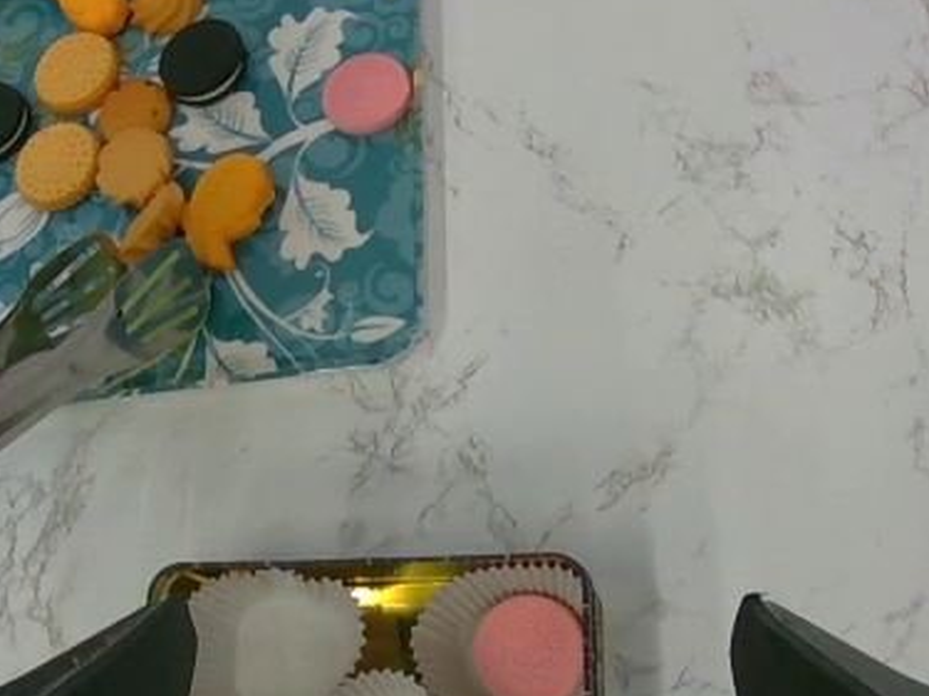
(1) Reading across the image the way English is read, which one comes later, the pink cookie at pixel (370, 85) or the orange cookie at pixel (58, 164)?
(A) the orange cookie (B) the pink cookie
Solution: B
(2) From the viewpoint of someone looking back toward the camera, is the pink cookie at pixel (370, 85) left of the orange cookie at pixel (58, 164)?
(A) yes (B) no
Solution: A
